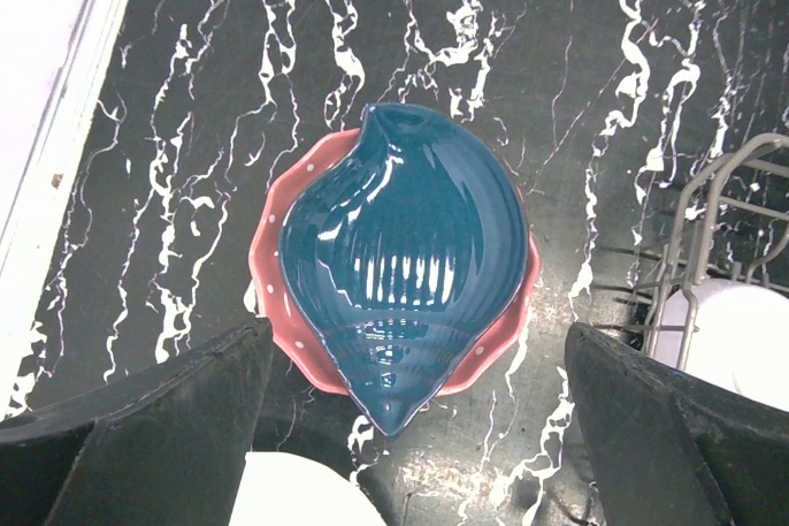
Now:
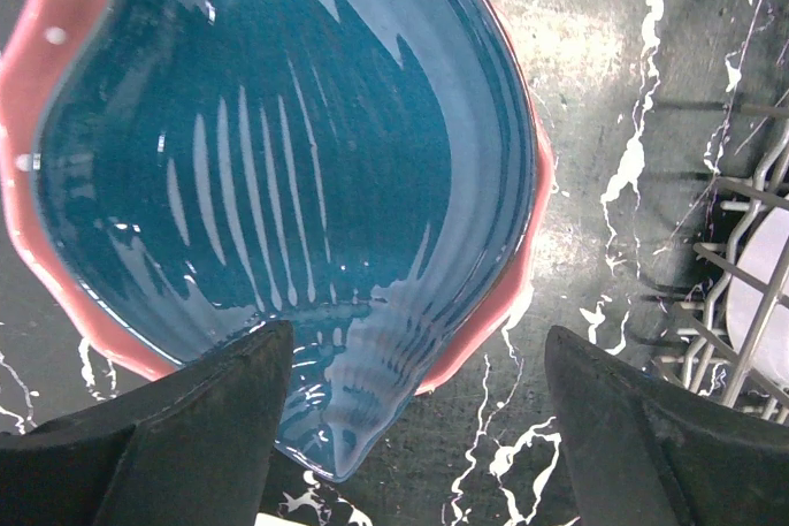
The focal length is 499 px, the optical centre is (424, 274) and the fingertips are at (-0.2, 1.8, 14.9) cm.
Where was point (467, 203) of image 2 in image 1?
[492, 267]
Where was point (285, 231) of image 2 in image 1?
[396, 271]
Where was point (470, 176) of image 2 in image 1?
[494, 256]
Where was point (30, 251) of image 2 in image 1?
[254, 262]
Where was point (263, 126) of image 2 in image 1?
[394, 220]
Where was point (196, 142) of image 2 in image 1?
[361, 223]
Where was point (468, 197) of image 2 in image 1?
[492, 264]
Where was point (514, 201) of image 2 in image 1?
[515, 271]
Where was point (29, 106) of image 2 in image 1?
[286, 195]
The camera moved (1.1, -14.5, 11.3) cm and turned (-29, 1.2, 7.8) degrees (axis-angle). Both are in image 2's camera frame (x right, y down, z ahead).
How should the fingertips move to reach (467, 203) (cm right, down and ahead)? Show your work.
Same point in image 1: (492, 267)
Lens distortion: small
With the camera's turn undone = (492, 267) rotated by (29, -1.2, -7.8) degrees = (470, -21)
Shift in y = -21 - 203 = -224 px
Pixels from centre = -21 - 274 = -295 px
Depth = (focal length × move down - pixels from centre × move ahead) / shift = (499 × (-14.5) - (-295) × 11.3) / (-224) = (-7235.5 - (-3333.5)) / (-224) = -3902 / (-224) = 17.4 cm
Right of the camera = (x - centre x) × depth / focal length = (467 - 424) × 17.4 / 499 = 1.5 cm
Down from the camera = (y - centre y) × depth / focal length = (203 - 274) × 17.4 / 499 = -2.5 cm
Offset = (right, down, depth) - fingertips = (1.5, -2.5, 17.4) - (-0.2, 1.8, 14.9) = (1.7, -4.3, 2.5) cm
Would closing now pinch that exact spot? no
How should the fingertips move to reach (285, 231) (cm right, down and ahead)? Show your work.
Same point in image 1: (396, 271)
Lens distortion: small
With the camera's turn undone = (396, 271) rotated by (29, -1.2, -7.8) degrees = (361, 0)
Shift in y = 0 - 231 = -231 px
Pixels from centre = 0 - 274 = -274 px
Depth = (focal length × move down - pixels from centre × move ahead) / shift = (499 × (-14.5) - (-274) × 11.3) / (-231) = (-7235.5 - (-3096.2)) / (-231) = -4139.3 / (-231) = 17.9 cm
Right of the camera = (x - centre x) × depth / focal length = (285 - 424) × 17.9 / 499 = -5.0 cm
Down from the camera = (y - centre y) × depth / focal length = (231 - 274) × 17.9 / 499 = -1.5 cm
Offset = (right, down, depth) - fingertips = (-5.0, -1.5, 17.9) - (-0.2, 1.8, 14.9) = (-4.8, -3.3, 3.0) cm
Would closing now pinch that exact spot? no
